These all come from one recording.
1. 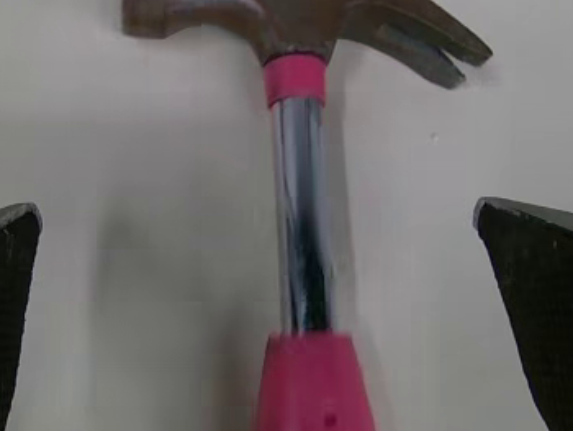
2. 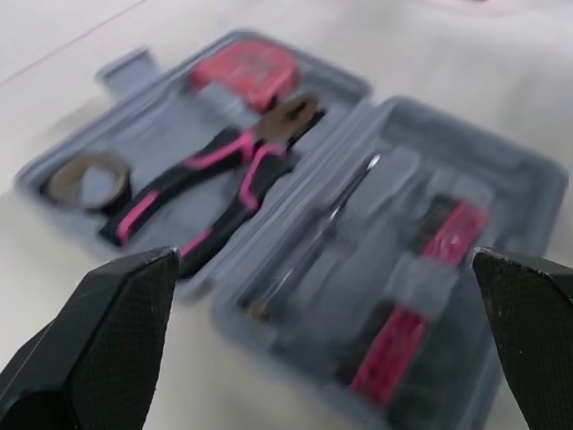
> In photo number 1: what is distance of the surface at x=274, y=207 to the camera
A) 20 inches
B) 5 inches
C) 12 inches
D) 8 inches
B) 5 inches
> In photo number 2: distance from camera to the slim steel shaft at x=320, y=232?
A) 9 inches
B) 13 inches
A) 9 inches
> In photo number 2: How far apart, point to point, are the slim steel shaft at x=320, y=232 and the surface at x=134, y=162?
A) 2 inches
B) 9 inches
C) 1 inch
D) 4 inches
D) 4 inches
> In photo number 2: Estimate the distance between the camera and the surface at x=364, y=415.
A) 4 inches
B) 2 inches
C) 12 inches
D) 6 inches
D) 6 inches
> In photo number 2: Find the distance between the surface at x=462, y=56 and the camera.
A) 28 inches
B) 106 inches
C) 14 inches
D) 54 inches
C) 14 inches
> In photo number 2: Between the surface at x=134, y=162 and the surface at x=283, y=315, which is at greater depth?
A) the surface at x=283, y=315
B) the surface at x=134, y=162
B) the surface at x=134, y=162
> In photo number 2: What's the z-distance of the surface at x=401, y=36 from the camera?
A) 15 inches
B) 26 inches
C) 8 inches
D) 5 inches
A) 15 inches
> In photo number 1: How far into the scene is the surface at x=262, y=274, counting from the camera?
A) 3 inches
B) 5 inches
B) 5 inches
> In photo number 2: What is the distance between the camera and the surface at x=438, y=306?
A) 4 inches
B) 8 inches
B) 8 inches
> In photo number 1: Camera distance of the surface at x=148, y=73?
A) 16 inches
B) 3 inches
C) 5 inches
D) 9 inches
C) 5 inches
